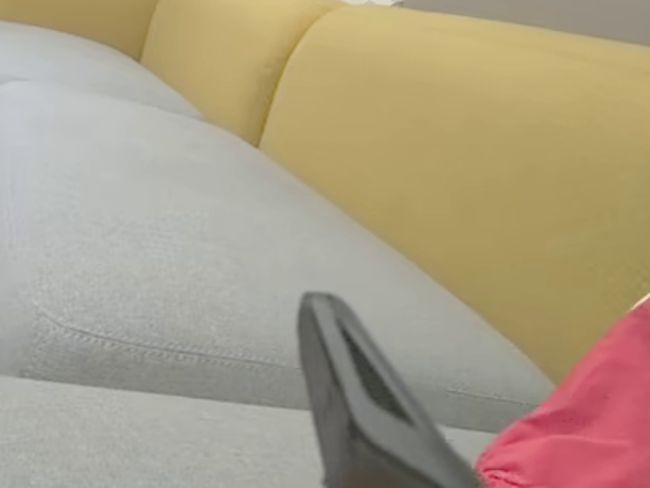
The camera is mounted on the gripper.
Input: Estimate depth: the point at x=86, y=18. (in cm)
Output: 262.7cm
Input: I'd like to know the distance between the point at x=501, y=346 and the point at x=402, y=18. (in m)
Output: 0.747m
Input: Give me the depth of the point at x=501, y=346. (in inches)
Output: 33.9in
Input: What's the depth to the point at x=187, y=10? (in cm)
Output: 234.9cm
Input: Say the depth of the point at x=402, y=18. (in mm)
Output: 1424mm
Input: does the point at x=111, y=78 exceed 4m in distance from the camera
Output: nope
